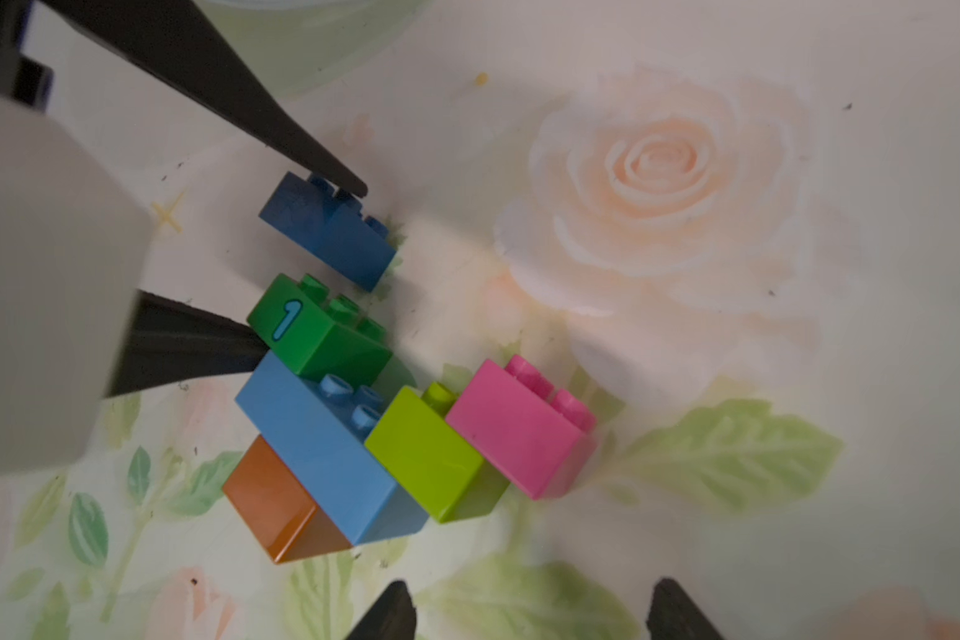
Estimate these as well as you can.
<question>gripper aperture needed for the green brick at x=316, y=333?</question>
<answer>3.0 cm.</answer>
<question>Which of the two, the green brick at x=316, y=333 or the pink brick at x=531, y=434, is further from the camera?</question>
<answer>The green brick.</answer>
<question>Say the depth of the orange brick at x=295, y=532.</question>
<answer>12.0 cm.</answer>
